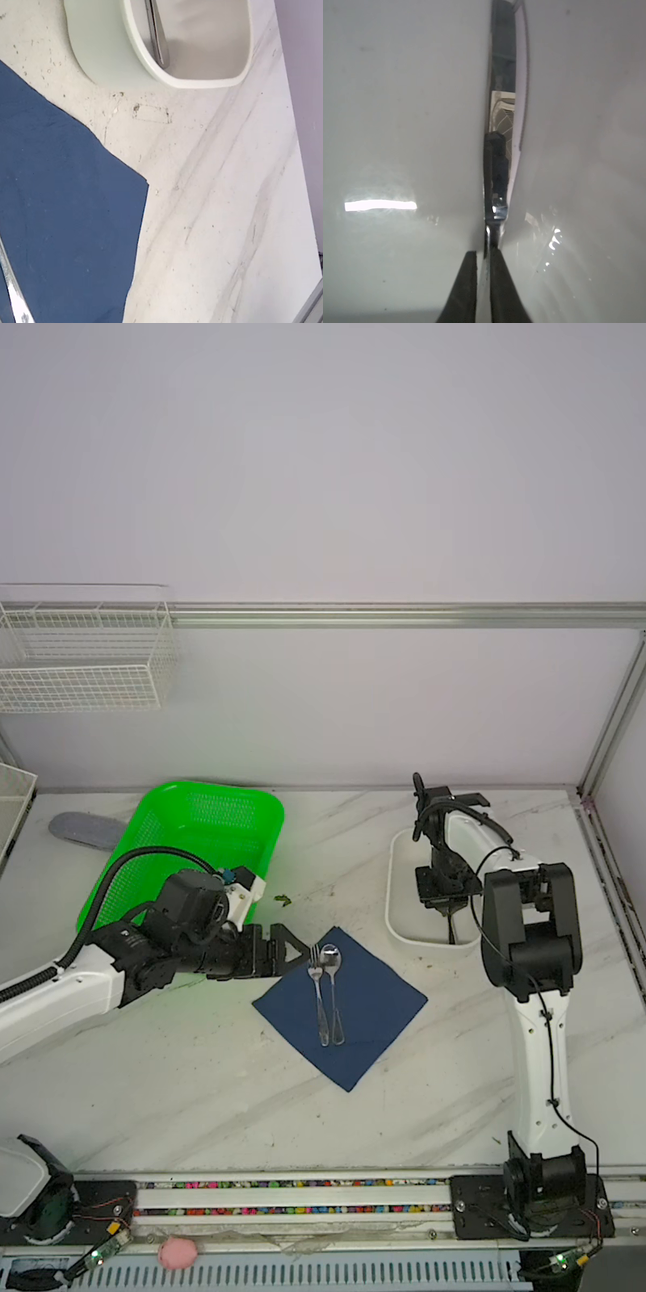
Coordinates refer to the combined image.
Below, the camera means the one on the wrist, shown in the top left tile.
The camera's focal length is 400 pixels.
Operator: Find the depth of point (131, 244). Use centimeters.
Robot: approx. 31.4 cm
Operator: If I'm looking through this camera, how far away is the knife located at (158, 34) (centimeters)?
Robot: approx. 37.0 cm
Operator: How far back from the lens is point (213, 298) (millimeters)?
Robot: approx. 406 mm
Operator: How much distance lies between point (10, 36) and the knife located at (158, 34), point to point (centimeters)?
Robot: approx. 15.8 cm
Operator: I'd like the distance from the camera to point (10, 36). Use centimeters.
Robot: approx. 24.2 cm
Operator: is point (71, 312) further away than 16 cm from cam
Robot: yes
